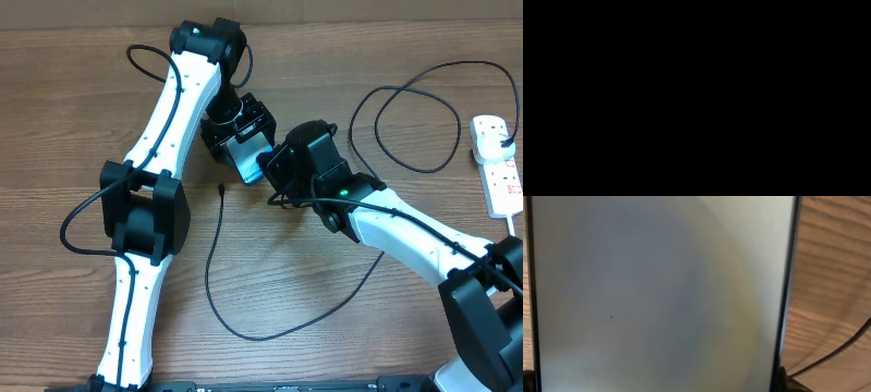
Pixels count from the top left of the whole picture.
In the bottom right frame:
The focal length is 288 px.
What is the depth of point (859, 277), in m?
0.226
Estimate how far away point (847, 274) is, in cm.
21.9
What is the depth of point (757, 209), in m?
0.074
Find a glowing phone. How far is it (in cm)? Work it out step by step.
Position in the image: (659, 285)
Endpoints: (532, 285), (789, 285)
Span in pixels = 789 − 532 = 257 px
Physical span ≈ 7.2 cm
Depth = focal length × physical span / span in pixels = 288 × 7.2 / 257 = 8.1 cm
